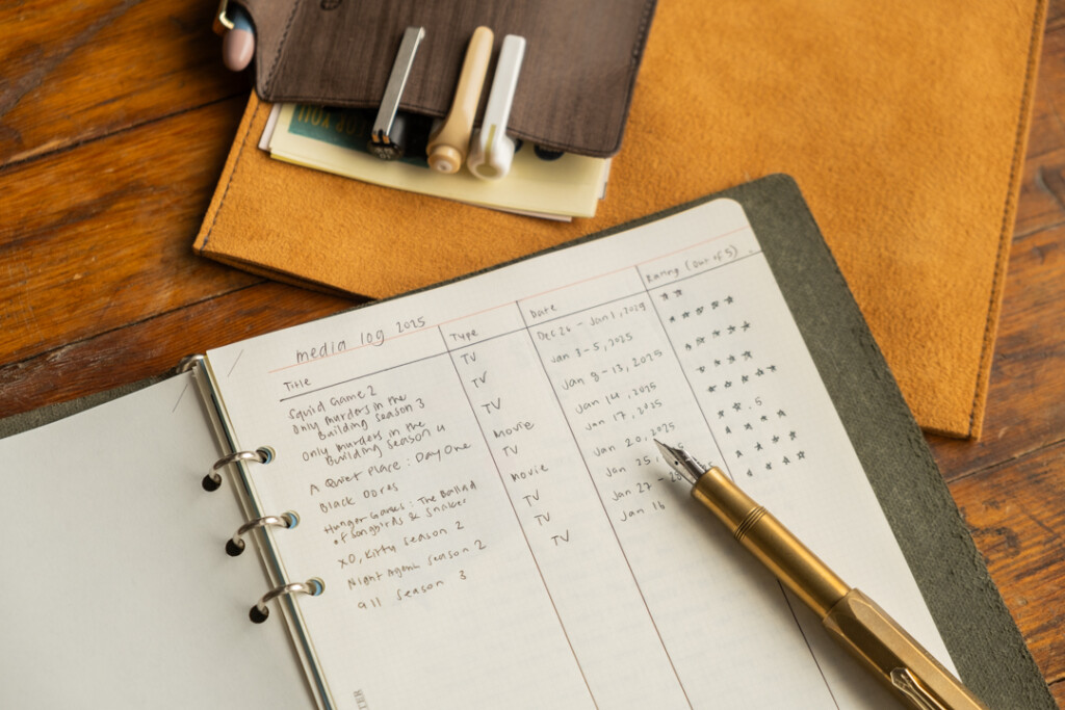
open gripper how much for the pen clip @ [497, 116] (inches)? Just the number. 0.3
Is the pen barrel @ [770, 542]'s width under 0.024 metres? yes
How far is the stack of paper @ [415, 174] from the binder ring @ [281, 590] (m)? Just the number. 0.132
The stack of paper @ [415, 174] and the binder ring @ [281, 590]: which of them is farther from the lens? stack of paper
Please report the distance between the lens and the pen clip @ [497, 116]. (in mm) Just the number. 321
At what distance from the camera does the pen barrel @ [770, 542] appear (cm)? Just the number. 29.1
